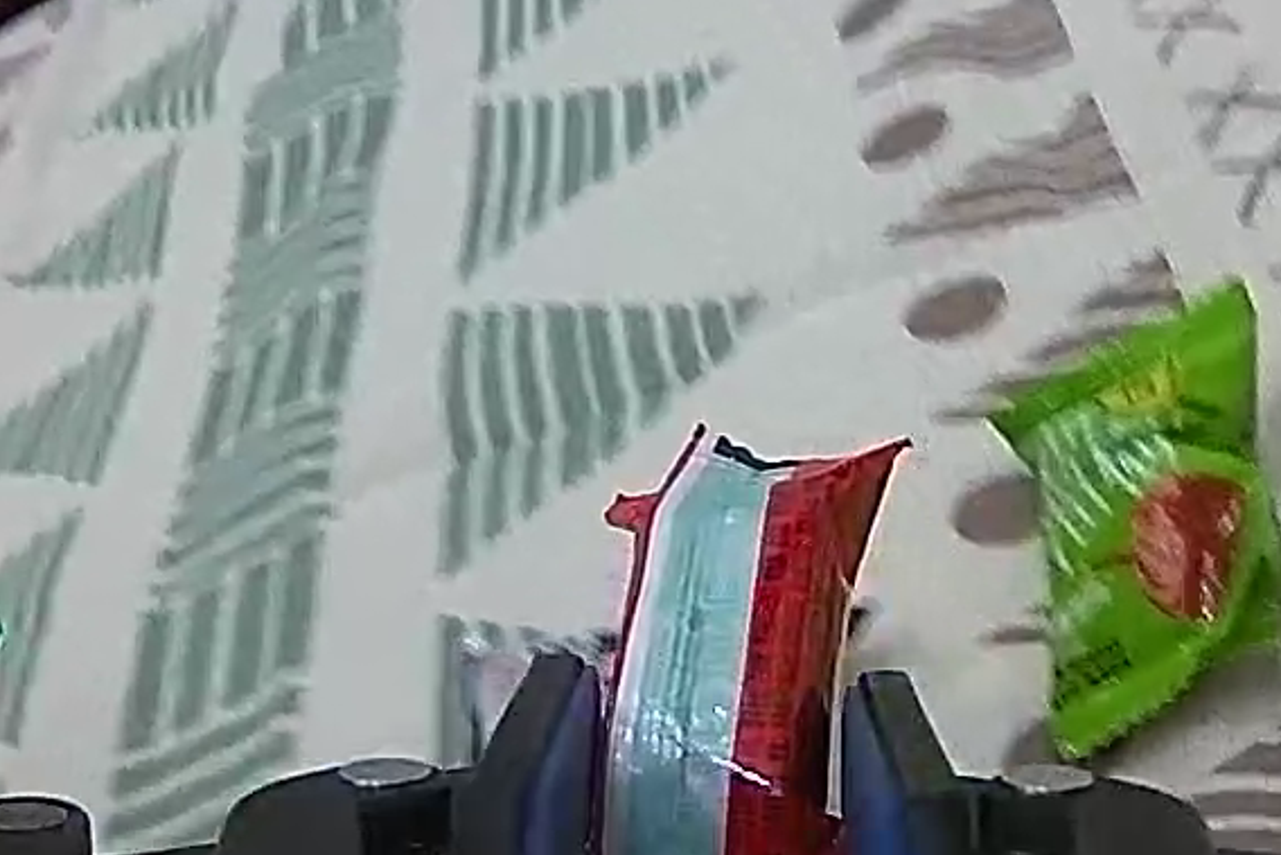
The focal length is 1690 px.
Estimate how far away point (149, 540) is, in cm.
36.3
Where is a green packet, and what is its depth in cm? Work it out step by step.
Pixel: (1158, 535)
Edge pixels: (1043, 541), (1267, 498)
Size in pixels = sqrt((1267 - 1043)^2 + (541 - 498)^2) = 228 px
Physical size: about 3.1 cm
Depth = focal length * physical size / size in pixels = 1690 * 3.1 / 228 = 23.0 cm
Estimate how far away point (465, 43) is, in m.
0.45
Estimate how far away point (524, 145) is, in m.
0.40
